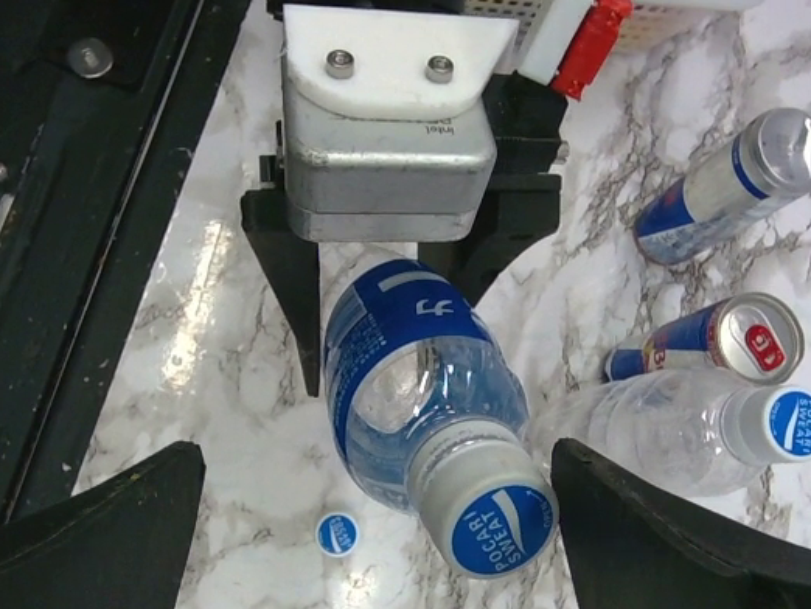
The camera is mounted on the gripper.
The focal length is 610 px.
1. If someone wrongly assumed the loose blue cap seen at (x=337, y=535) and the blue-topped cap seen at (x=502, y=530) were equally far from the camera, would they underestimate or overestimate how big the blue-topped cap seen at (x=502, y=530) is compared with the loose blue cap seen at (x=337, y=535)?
Overestimate
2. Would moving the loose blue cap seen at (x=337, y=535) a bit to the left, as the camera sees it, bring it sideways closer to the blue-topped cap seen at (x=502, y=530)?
No
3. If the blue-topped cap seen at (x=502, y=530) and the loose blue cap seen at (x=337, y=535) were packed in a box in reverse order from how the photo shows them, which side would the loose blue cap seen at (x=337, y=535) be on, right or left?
Right
